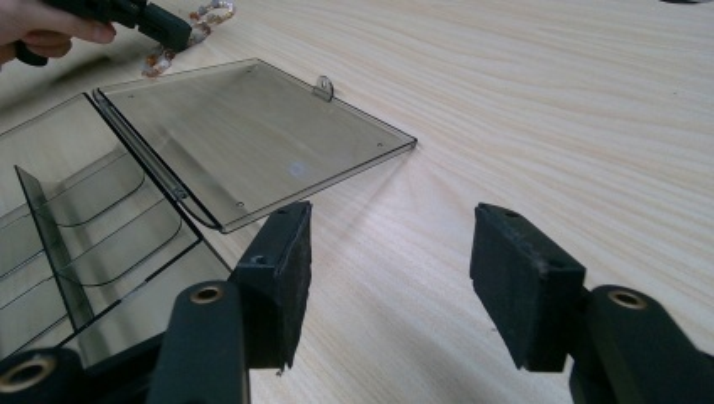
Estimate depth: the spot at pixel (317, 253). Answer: 18.3 cm
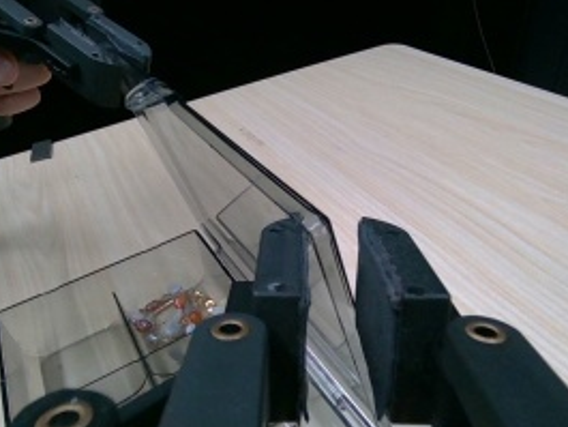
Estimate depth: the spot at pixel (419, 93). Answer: 54.8 cm
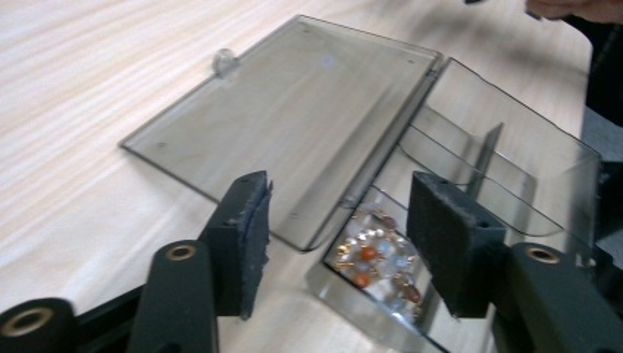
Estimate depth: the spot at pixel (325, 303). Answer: 16.7 cm
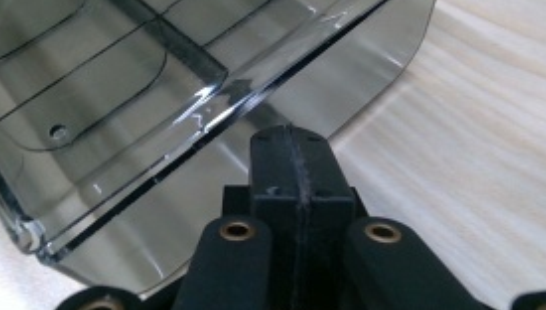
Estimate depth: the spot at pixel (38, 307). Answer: 11.9 cm
